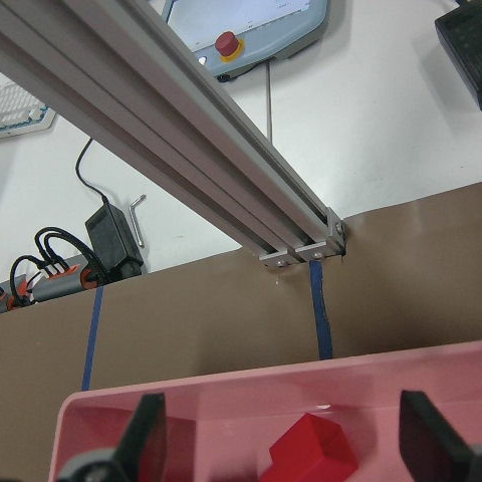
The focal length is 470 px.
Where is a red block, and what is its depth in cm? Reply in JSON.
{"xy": [309, 453], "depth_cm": 28.1}
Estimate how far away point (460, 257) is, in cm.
31.0
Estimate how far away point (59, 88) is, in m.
0.201
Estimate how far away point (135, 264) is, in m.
0.569
